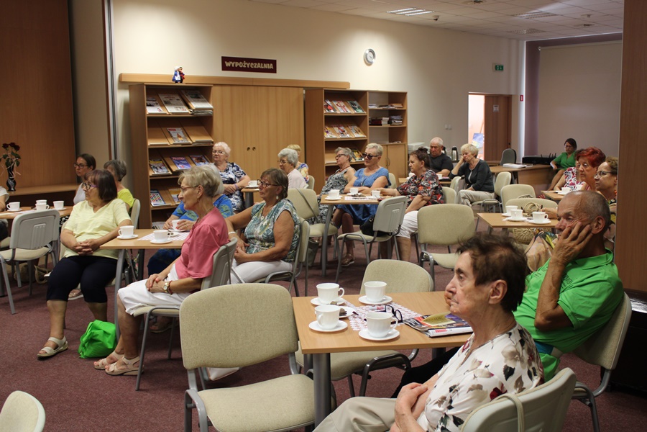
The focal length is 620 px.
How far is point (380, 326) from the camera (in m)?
2.48
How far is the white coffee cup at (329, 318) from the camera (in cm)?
257.2
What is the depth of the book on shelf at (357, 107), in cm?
1111.7
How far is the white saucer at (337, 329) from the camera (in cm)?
258.8
